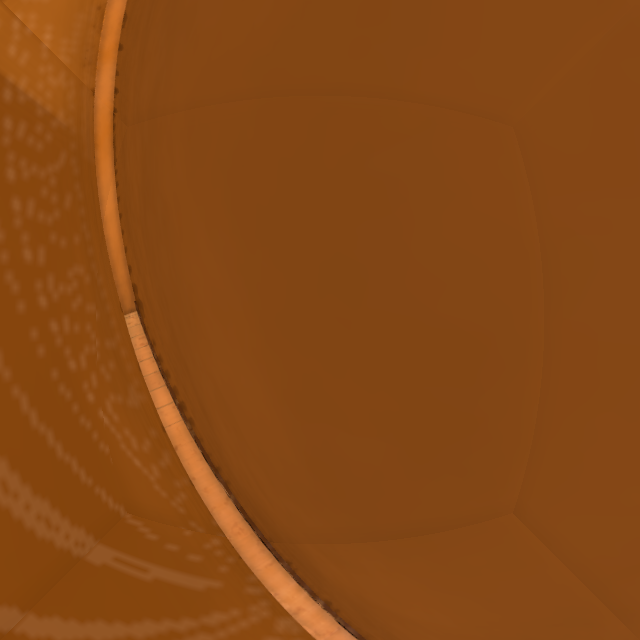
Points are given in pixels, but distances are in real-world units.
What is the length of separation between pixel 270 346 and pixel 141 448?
0.193 metres

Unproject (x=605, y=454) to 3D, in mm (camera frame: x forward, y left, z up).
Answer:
(47, -84, -40)

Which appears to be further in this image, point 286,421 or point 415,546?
point 286,421

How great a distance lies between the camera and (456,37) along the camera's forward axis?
1.73 inches

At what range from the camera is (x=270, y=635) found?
0.146 m

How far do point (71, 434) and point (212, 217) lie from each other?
0.173 metres

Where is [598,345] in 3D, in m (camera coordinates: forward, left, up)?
(0.047, -0.070, -0.006)

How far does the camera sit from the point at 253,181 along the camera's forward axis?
5.48 inches

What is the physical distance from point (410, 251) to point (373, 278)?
19 mm

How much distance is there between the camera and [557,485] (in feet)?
0.199

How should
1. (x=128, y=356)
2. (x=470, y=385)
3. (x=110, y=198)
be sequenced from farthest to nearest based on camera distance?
(x=110, y=198)
(x=128, y=356)
(x=470, y=385)

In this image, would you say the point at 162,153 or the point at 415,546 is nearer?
the point at 415,546

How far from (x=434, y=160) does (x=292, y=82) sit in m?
0.077

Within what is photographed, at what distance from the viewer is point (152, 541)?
0.095 meters

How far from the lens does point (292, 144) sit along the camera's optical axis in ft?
0.353

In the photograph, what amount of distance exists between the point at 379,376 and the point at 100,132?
1932 millimetres

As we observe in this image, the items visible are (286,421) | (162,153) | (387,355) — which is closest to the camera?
(387,355)

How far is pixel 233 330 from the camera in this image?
0.230 meters

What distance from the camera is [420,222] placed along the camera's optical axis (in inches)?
3.10

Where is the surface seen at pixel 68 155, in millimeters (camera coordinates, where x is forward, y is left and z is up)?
(195, 287, 187)

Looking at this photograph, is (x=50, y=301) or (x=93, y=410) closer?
(x=50, y=301)

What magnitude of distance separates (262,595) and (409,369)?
648 mm

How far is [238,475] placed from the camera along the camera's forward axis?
0.544 metres
